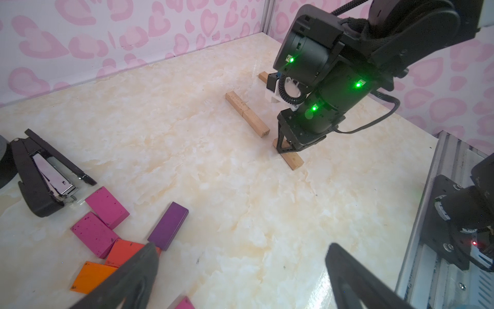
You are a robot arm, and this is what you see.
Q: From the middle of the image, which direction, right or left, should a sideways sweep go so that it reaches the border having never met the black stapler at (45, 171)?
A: Right.
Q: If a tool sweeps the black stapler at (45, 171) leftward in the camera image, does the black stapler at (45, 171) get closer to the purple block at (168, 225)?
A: No.
